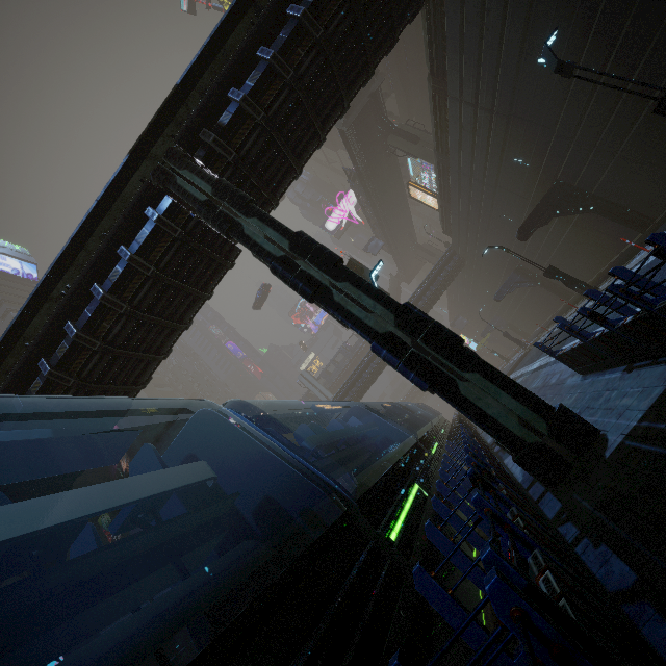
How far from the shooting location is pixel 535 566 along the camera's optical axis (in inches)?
99.4

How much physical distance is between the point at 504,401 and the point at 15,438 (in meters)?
6.38

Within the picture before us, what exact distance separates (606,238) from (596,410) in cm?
1959

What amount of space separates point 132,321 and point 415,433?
38.8 ft

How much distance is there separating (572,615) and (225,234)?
856cm

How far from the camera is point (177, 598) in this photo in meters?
2.21

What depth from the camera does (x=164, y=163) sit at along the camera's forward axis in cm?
980

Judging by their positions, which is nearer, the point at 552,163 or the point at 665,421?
the point at 665,421

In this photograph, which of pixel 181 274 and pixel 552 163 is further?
pixel 552 163

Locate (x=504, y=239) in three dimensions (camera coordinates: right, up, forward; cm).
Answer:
(1432, 779, 2786)

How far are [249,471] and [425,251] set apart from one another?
55.2 meters

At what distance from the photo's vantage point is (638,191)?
15.9 m

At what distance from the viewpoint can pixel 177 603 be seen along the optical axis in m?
2.19

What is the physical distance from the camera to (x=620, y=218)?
17.0 m

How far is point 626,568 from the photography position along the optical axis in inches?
113

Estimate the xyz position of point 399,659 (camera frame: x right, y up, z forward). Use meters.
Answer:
(0.37, -1.84, 1.88)

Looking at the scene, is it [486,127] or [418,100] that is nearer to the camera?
[486,127]

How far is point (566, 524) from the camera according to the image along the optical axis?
4.18 metres

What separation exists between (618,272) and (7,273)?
93.3m

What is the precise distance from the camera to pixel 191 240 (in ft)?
31.6

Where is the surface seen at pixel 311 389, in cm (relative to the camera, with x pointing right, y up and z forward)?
(-409, -1087, 6384)

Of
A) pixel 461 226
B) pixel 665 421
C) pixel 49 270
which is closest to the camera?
pixel 665 421

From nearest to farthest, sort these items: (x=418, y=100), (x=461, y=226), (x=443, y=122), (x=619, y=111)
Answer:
(x=619, y=111) → (x=443, y=122) → (x=461, y=226) → (x=418, y=100)
